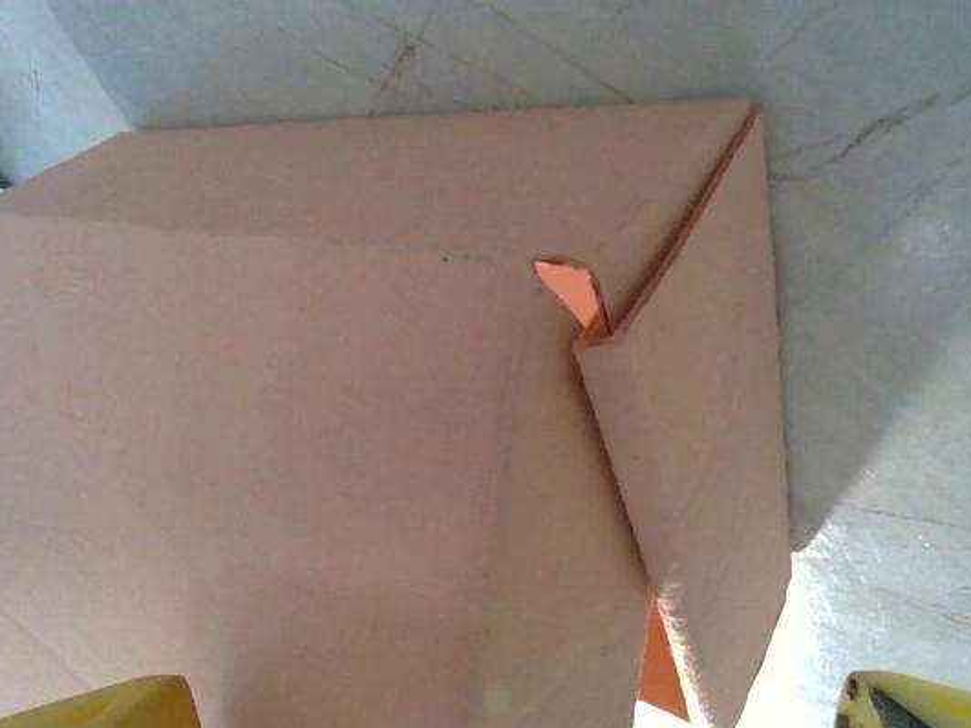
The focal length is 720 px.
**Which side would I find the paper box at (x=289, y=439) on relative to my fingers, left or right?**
left

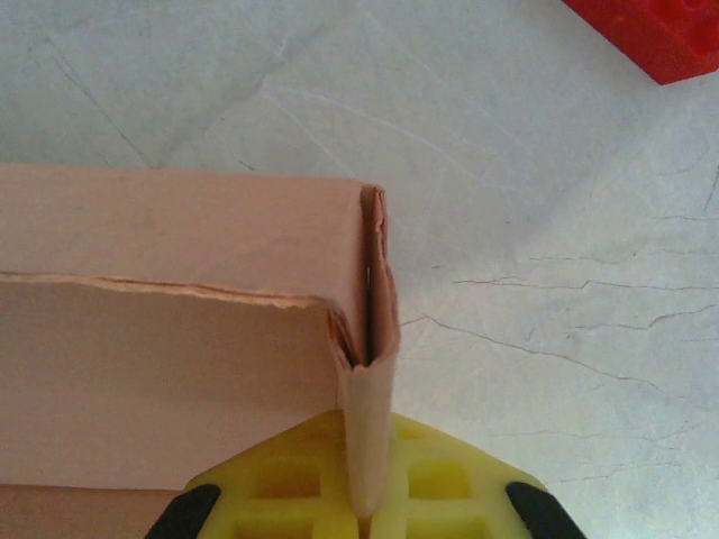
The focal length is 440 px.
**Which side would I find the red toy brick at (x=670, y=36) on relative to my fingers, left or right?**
right

